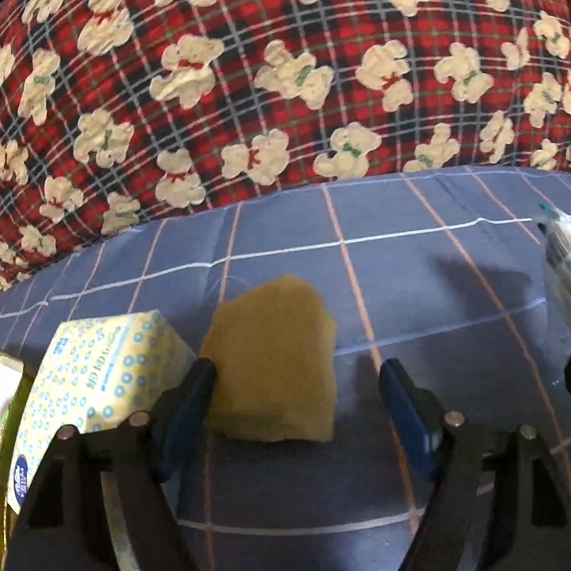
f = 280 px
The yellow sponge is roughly 0.053 metres across.
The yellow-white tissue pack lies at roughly 0.093 metres from the camera.
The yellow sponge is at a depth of 0.110 metres.
